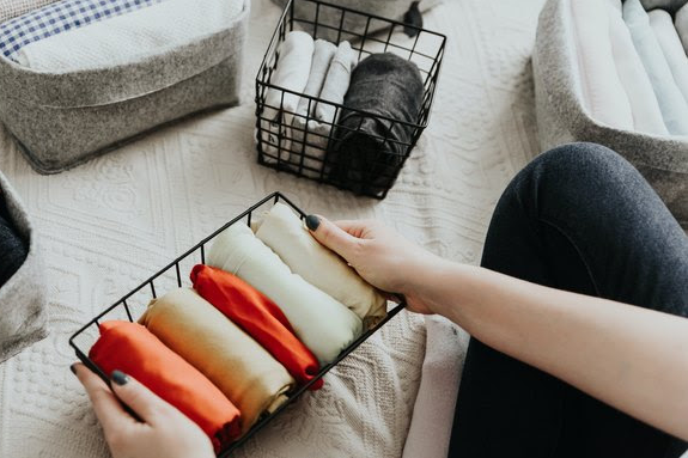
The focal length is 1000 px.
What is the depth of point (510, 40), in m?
1.439
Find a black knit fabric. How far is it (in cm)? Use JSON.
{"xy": [371, 134], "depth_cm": 109.0}
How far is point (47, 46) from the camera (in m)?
1.063
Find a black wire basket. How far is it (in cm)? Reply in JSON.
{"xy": [174, 281], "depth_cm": 108.8}
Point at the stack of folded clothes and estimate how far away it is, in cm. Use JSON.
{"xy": [245, 325], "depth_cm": 90.7}
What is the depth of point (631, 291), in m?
0.889
